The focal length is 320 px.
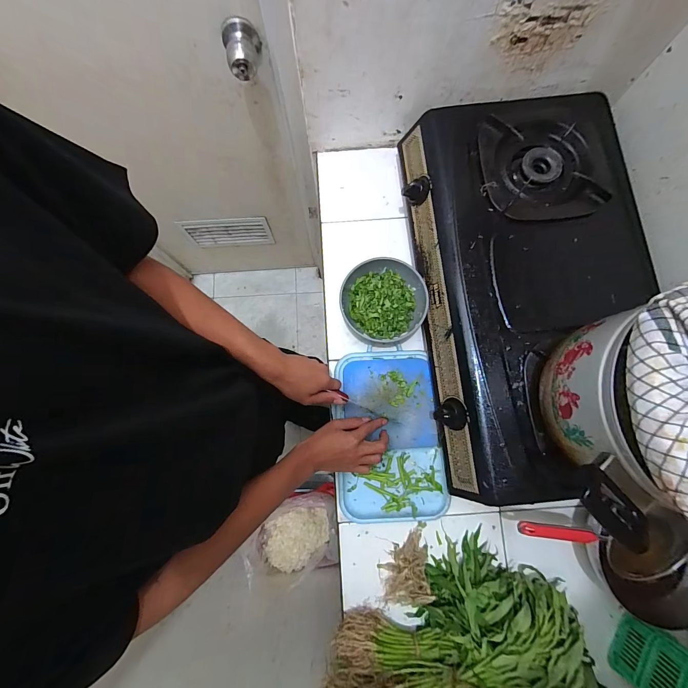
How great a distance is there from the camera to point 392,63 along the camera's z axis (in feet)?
1.744

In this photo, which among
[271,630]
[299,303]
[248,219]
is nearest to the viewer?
[271,630]

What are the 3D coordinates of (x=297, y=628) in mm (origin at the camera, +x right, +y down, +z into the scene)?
(-109, 666, 740)

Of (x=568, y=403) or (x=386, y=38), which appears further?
(x=386, y=38)

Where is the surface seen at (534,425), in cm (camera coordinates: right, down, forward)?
(29.8, 12.7, 49.3)

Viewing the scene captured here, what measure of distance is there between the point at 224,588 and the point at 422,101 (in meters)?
1.268

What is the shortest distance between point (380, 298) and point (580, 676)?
0.629 meters

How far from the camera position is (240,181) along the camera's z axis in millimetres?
888

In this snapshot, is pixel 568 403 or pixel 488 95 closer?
pixel 568 403

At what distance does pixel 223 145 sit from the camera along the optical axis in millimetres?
777

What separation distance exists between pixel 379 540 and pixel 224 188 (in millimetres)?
970

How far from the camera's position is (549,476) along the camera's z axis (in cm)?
47.6

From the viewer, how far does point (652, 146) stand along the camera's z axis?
1.839ft

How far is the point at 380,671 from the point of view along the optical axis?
0.485m

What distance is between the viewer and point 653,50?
0.544m

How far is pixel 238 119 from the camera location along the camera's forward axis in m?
0.701

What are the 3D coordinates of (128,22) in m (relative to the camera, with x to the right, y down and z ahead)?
(-0.355, -0.530, 0.521)

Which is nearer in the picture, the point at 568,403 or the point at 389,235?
the point at 568,403

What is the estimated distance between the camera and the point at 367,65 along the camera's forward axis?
532mm

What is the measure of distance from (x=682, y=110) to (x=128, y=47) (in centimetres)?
92.9

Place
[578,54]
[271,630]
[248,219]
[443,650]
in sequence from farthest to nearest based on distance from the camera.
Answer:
[248,219] → [271,630] → [578,54] → [443,650]

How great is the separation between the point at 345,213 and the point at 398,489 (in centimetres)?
56.9

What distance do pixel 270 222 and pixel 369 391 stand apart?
0.765 metres
